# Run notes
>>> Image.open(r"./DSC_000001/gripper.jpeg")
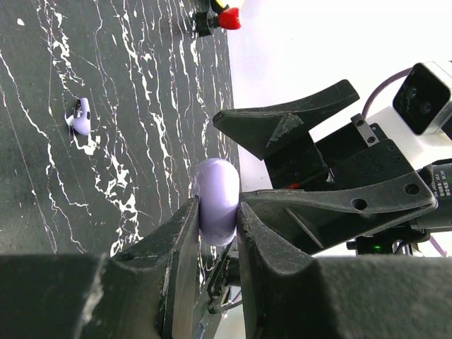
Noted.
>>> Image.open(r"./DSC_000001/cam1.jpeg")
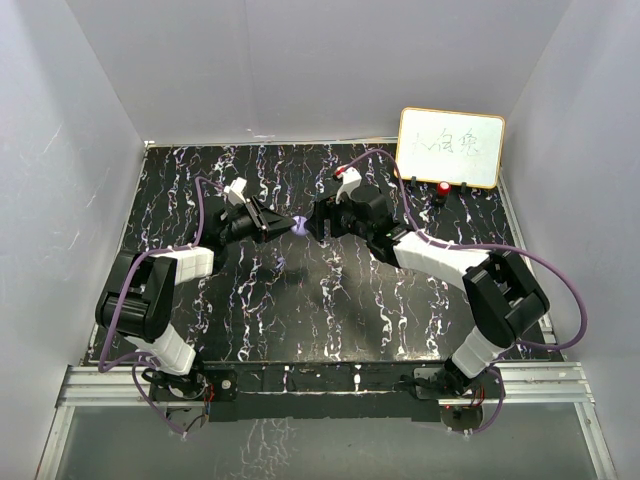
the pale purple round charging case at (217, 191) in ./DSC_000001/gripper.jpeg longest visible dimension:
1.8 inches
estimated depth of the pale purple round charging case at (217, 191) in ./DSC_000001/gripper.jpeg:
5.4 inches
